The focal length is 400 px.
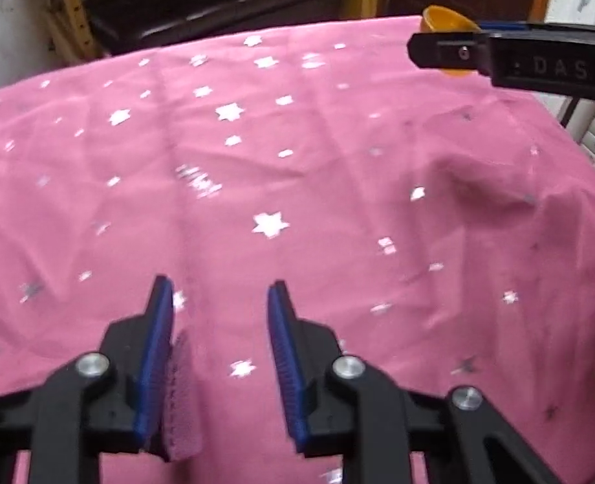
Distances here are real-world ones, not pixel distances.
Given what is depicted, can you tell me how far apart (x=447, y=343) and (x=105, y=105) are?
10.37 inches

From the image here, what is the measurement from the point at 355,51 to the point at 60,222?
0.260 meters

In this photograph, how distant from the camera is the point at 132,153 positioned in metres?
0.225

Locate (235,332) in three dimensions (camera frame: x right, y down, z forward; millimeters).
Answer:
(-26, 39, 168)

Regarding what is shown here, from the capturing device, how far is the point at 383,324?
0.575 ft

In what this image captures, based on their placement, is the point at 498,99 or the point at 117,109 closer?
the point at 117,109

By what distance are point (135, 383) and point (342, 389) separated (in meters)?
0.043

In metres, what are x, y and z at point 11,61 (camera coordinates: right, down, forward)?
(-1.051, -0.668, 1.099)

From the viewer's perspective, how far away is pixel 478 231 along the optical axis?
20.8 centimetres

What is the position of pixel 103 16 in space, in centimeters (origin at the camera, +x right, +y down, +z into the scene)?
(-53.2, -64.0, 90.1)

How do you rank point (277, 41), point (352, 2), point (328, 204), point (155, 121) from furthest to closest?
1. point (352, 2)
2. point (277, 41)
3. point (155, 121)
4. point (328, 204)

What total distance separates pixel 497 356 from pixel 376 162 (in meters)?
0.130

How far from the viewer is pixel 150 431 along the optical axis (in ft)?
0.230

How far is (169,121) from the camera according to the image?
241mm

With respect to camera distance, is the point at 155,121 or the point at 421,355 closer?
the point at 421,355

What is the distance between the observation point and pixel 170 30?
87.8 cm

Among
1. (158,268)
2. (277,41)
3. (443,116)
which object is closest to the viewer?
(158,268)

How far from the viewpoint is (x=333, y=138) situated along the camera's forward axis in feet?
0.793

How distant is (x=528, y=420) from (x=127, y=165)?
0.257 metres

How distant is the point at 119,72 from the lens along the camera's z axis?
27.3 centimetres

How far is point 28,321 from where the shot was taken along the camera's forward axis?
0.518 ft

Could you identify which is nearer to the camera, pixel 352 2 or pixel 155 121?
pixel 155 121
